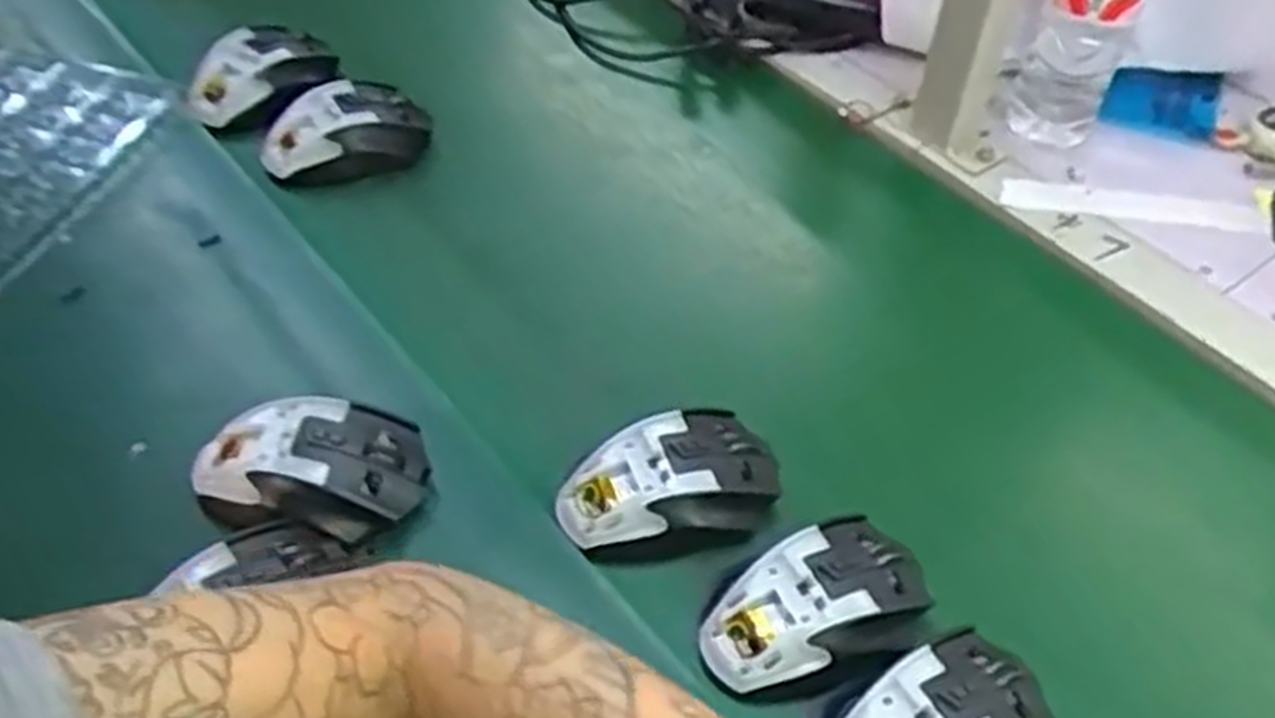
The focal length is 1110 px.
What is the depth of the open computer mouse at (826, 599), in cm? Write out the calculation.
Edge pixels: (698, 646), (919, 565)
Physical size ≈ 11.5 cm
Apparent size = √((919 - 698)² + (646 - 565)²) = 235 px
Depth = focal length · physical size / apparent size = 1110 · 11.5 / 235 = 54.3 cm
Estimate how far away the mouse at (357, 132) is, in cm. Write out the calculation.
Edge pixels: (260, 158), (431, 119)
Physical size ≈ 12.7 cm
Apparent size = √((431 - 260)² + (158 - 119)²) = 175 px
Depth = focal length · physical size / apparent size = 1110 · 12.7 / 175 = 80.6 cm
